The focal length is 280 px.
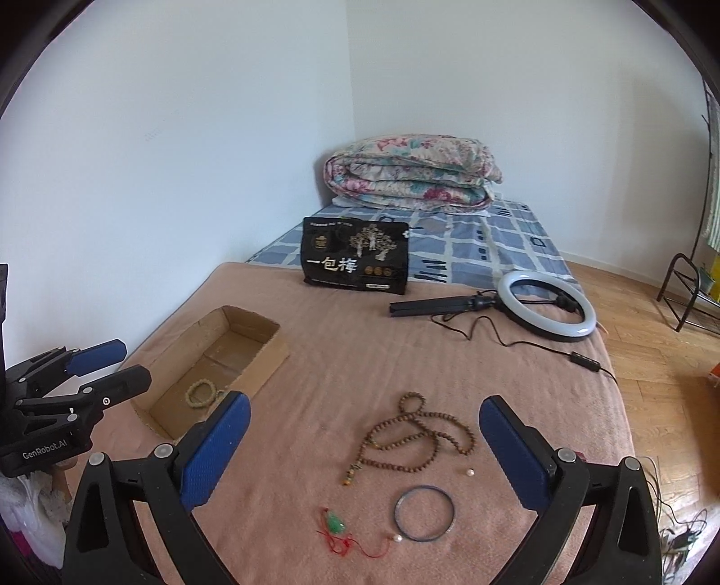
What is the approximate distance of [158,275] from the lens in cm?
53.3

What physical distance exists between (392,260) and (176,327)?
508 millimetres

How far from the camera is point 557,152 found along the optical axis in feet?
3.431

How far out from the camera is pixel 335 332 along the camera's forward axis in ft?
1.648

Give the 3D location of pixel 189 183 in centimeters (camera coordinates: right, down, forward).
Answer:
(-44.6, -33.3, 55.5)

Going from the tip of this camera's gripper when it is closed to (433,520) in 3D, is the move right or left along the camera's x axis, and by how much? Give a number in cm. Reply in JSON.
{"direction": "right", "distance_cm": 7.8}

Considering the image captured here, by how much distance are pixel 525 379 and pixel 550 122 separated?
1483 millimetres

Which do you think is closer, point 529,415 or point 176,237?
point 529,415

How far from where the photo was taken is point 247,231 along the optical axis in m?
0.814

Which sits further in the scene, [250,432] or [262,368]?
[262,368]

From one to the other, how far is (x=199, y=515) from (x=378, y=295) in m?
0.517

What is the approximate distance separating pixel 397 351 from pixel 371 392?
95 millimetres

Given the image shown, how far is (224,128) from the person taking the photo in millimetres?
596

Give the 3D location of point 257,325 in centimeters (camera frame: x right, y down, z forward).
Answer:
(-18.5, 2.2, 46.4)

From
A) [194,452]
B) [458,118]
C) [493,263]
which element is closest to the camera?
[194,452]

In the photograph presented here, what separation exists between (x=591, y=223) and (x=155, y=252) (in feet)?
6.655

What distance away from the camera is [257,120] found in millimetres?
702

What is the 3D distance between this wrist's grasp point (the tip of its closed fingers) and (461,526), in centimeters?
24.6

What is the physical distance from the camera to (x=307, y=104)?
0.913 metres

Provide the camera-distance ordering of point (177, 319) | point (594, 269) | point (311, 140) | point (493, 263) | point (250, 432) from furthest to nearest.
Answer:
1. point (594, 269)
2. point (311, 140)
3. point (493, 263)
4. point (177, 319)
5. point (250, 432)

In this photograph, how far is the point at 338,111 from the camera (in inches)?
45.46

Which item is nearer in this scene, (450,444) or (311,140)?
(450,444)

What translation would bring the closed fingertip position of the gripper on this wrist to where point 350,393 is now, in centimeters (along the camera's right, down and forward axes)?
(-1.8, 8.2, 26.3)

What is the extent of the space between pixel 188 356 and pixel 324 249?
35.5cm

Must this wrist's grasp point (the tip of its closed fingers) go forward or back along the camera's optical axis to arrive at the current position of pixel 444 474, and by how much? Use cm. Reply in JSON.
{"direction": "forward", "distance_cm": 15.2}

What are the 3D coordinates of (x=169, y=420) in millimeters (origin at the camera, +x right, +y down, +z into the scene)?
(-306, 171, 338)

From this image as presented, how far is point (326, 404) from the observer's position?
0.378 metres
